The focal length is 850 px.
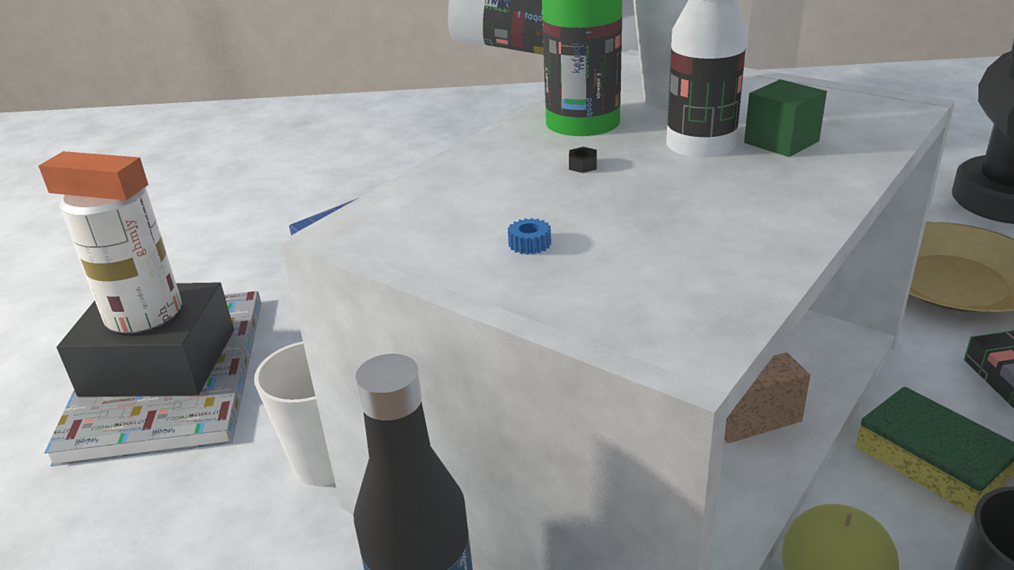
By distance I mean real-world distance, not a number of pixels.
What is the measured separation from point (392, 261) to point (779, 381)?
0.322 meters

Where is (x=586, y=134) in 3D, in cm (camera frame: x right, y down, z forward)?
(6.0, -11.3, 63.5)

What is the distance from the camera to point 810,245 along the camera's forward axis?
1.590ft

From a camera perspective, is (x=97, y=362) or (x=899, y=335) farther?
(x=899, y=335)

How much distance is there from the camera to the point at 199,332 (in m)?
0.744

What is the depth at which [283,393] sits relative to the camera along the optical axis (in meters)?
0.666

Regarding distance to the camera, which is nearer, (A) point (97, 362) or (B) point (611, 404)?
(B) point (611, 404)

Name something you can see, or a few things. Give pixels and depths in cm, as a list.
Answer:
- gear (529, 236): 49.0 cm
- bottle (405, 478): 42.2 cm

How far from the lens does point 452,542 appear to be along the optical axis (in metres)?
0.444

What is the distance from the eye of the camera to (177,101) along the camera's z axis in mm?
3192

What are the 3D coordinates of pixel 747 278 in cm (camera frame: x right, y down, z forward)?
(13.0, -0.4, 46.0)

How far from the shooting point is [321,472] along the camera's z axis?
653mm

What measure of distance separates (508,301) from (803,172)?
0.788 feet

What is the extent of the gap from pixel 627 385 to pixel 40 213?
3.212ft

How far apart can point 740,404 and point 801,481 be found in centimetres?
7.0

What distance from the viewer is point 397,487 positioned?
16.64 inches

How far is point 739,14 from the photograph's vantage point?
1.823 feet

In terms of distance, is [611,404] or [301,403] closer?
[611,404]
